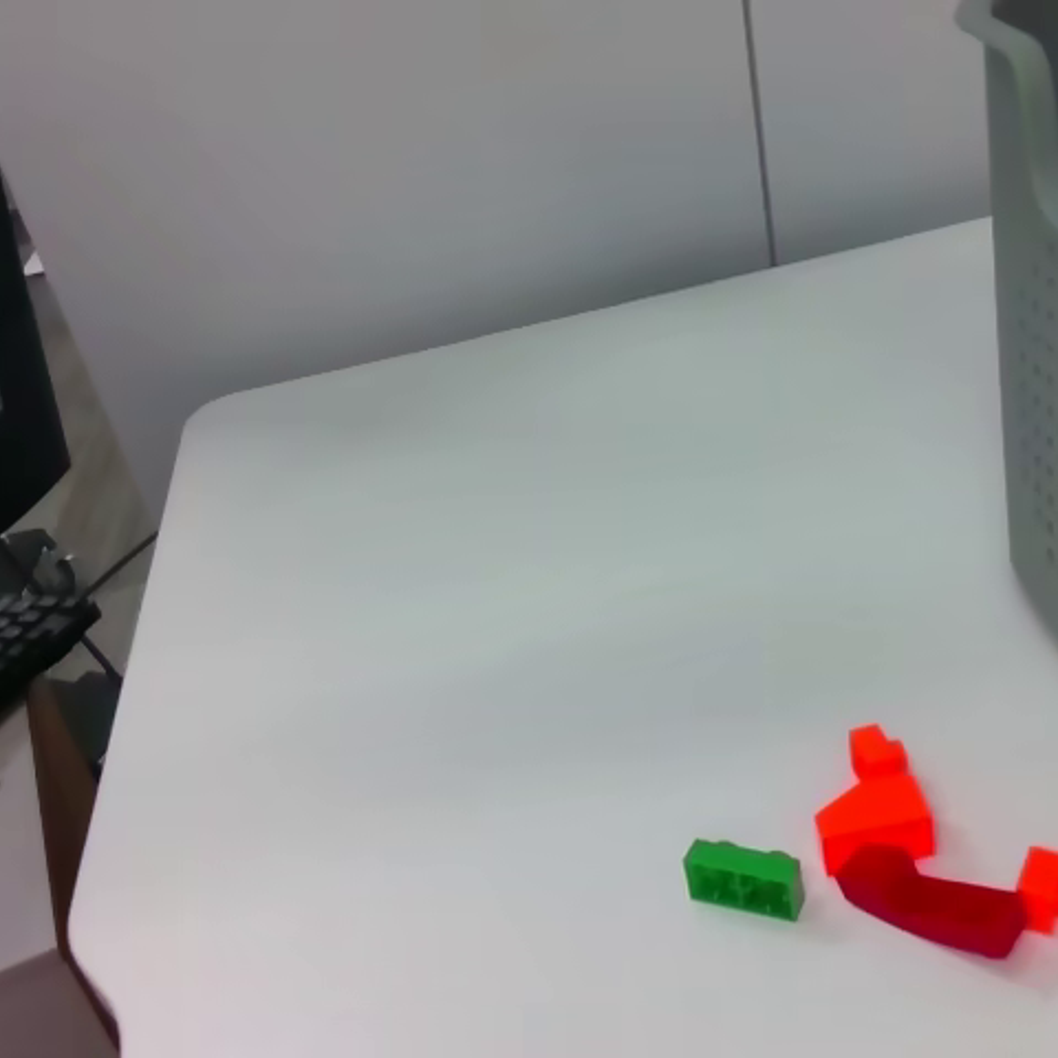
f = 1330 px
Q1. Before I do anything, I need to know how wide the green block is. [m] Answer in a sentence.
A1. The span of the green block from edge to edge is 0.018 m.

Q2. Report the depth value at the green block. [m] Answer in a sentence.
A2. The depth of the green block is 0.371 m.

Q3. How long is the green block, in m? Answer in a sentence.
A3. In real life, the green block is about 0.034 m long.

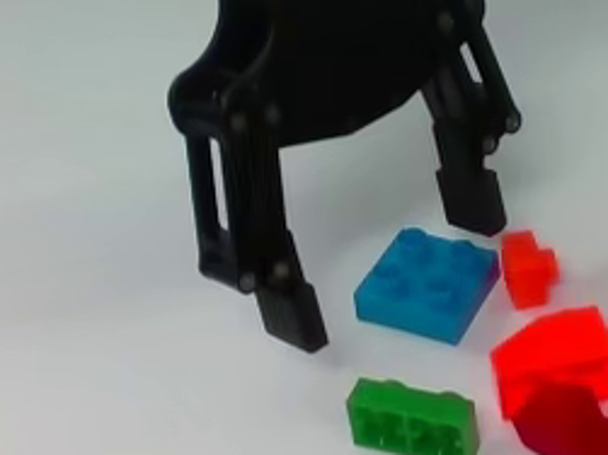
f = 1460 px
Q4. Before I do anything, I need to know how wide the blue block at pixel [425, 289] is. [m] Answer in a sentence.
A4. The span of the blue block at pixel [425, 289] from edge to edge is 0.033 m.

Q5. Report the depth value at the blue block at pixel [425, 289]. [m] Answer in a sentence.
A5. The depth of the blue block at pixel [425, 289] is 0.414 m.

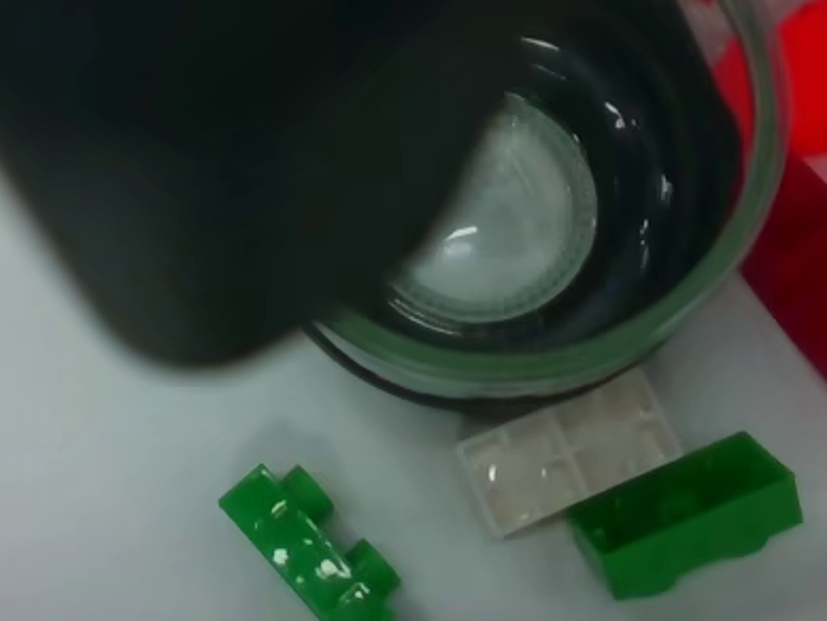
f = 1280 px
Q6. Report the depth value at the green block at pixel [713, 502]. [m] Answer in a sentence.
A6. The depth of the green block at pixel [713, 502] is 0.199 m.

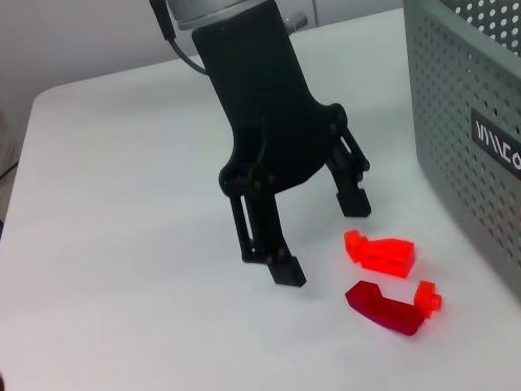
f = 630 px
Q7. Report the depth value at the red block at pixel [400, 317]. [m] Answer in a sentence.
A7. The depth of the red block at pixel [400, 317] is 0.370 m.

